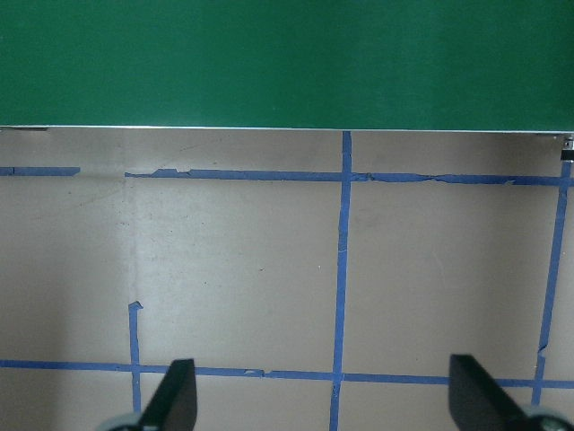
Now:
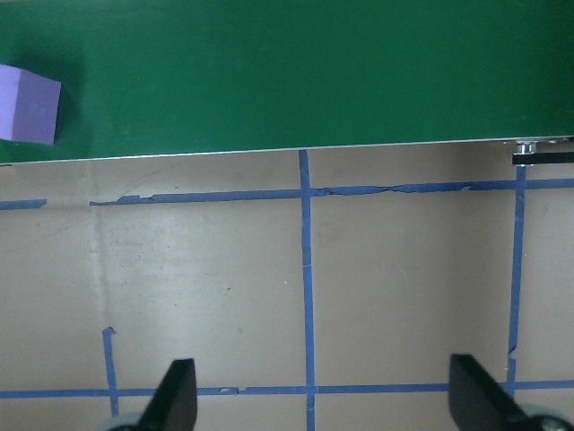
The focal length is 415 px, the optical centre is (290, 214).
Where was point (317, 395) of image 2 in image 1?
[343, 382]
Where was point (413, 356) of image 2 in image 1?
[443, 349]
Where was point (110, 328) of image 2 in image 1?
[137, 302]
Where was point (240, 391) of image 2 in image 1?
[266, 373]
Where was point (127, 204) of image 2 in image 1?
[163, 177]
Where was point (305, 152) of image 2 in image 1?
[349, 134]
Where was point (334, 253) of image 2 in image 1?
[371, 240]
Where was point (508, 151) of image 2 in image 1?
[557, 146]
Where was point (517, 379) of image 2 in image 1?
[545, 377]
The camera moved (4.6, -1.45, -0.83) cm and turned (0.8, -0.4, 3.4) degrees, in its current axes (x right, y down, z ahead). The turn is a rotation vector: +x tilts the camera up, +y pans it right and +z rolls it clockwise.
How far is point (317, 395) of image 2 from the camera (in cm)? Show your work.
Match in image 1: (343, 382)
Lens distortion: small
Corrected for the turn = (343, 382) rotated by (-0.8, 0.4, -3.4) degrees = (356, 385)
Disparity in x = 356 − 317 = 39 px
Pixels from centre = 356 − 290 = 66 px
Depth = (focal length × move right − pixels from centre × move ahead) ÷ disparity = (415 × 4.6 − 66 × (-0.83)) ÷ 39 = (1909 − (-54.78)) ÷ 39 = 1963.78 ÷ 39 = 50.4 cm
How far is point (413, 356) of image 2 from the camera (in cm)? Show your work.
Match in image 1: (443, 349)
Lens distortion: small
Corrected for the turn = (443, 349) rotated by (-0.8, 0.4, -3.4) degrees = (455, 346)
Disparity in x = 455 − 413 = 42 px
Pixels from centre = 455 − 290 = 165 px
Depth = (focal length × move right − pixels from centre × move ahead) ÷ disparity = (415 × 4.6 − 165 × (-0.83)) ÷ 42 = (1909 − (-136.95)) ÷ 42 = 2045.95 ÷ 42 = 48.7 cm
